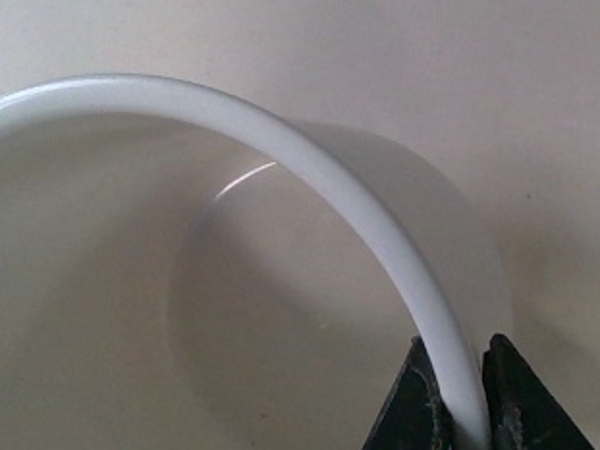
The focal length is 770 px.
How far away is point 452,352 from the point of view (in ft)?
0.269

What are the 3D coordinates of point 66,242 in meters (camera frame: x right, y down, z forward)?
(-0.042, 0.003, 0.148)

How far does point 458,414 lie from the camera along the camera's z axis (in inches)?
3.24

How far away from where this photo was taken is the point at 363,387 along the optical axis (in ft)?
0.610

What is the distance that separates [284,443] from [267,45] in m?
0.101

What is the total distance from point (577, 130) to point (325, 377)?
87 millimetres

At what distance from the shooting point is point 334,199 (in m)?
0.084

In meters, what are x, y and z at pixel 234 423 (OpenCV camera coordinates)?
(-0.015, 0.047, 0.187)

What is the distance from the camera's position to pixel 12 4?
22.6 centimetres

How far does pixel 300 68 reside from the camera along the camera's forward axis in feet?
0.666

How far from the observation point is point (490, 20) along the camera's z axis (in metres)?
0.191

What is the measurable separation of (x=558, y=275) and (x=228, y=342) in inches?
3.24

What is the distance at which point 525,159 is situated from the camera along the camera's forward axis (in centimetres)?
18.8

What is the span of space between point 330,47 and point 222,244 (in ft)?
0.192

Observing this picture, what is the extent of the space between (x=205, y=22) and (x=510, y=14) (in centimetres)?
8.2

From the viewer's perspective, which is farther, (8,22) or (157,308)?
(8,22)

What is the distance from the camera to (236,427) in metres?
0.187

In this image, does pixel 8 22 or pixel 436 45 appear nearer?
pixel 436 45

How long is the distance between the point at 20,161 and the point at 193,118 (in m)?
0.035

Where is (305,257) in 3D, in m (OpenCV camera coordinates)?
(0.002, 0.008, 0.188)
